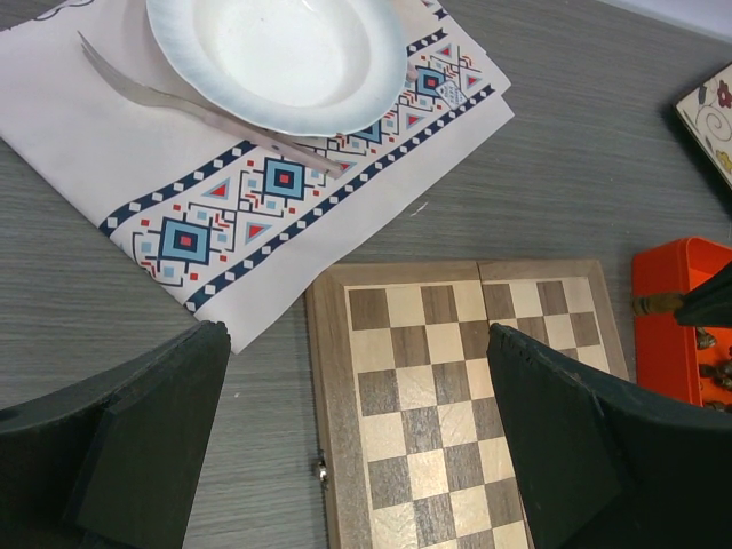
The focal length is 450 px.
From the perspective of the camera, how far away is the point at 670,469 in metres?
0.062

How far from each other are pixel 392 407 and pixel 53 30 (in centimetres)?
36.9

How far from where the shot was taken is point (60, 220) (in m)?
0.301

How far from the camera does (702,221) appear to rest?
54.2cm

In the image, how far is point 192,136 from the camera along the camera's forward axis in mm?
345

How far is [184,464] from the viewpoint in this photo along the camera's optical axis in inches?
4.45

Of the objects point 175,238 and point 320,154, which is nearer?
point 175,238

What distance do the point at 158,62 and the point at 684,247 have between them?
494mm

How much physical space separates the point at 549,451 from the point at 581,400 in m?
0.022

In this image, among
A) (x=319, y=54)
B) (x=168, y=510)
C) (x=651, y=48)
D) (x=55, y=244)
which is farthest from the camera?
(x=651, y=48)

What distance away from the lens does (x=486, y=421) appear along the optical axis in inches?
13.55

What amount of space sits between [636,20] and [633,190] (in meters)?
0.276

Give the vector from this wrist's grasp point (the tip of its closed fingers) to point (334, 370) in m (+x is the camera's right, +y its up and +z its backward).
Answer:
(-0.020, -0.047, -0.167)

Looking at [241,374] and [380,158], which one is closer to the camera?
[241,374]

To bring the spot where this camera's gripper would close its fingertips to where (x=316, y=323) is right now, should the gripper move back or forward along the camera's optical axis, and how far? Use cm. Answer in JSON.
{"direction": "forward", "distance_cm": 17.3}

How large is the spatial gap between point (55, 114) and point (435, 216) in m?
0.302

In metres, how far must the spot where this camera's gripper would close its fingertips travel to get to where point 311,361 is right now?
0.188

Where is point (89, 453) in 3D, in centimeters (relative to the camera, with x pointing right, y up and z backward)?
(-4.6, -2.9, -7.4)

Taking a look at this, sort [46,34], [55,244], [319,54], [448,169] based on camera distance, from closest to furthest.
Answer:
[55,244] < [46,34] < [319,54] < [448,169]

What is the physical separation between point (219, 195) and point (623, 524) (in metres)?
0.323

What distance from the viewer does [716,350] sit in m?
0.486

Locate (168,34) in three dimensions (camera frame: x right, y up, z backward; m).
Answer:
(-0.142, 0.173, -0.318)

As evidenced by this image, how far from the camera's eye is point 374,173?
392 mm

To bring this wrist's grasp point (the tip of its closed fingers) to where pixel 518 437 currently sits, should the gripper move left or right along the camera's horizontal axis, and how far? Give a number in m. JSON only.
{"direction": "right", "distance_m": 0.044}

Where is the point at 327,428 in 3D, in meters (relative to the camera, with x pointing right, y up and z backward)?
(-0.027, -0.103, -0.306)

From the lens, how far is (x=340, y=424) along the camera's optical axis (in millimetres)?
308

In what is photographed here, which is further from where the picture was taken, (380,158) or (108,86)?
(380,158)
